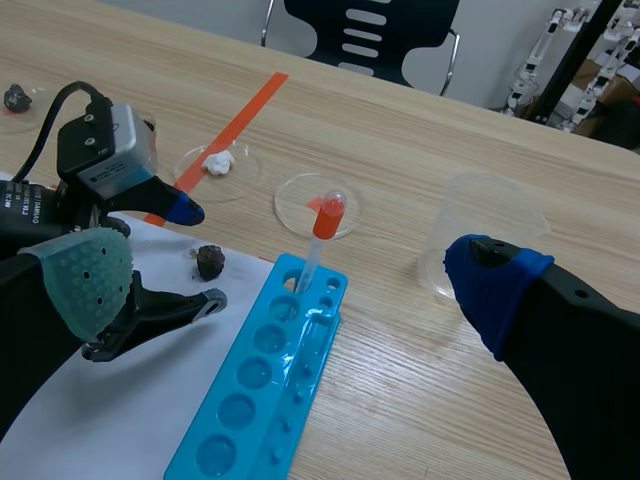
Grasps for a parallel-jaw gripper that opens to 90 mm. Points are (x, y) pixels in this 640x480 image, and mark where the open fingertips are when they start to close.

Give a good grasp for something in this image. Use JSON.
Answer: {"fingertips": [[185, 271], [237, 262]]}

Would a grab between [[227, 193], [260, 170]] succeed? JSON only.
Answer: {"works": false, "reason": "misses"}

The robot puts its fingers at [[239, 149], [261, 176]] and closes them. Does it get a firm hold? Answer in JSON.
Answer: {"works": false, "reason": "misses"}

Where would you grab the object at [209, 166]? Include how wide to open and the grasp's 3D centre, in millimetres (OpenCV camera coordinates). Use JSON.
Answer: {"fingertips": [[205, 179], [238, 157]], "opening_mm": 50, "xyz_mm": [-111, -75, 419]}

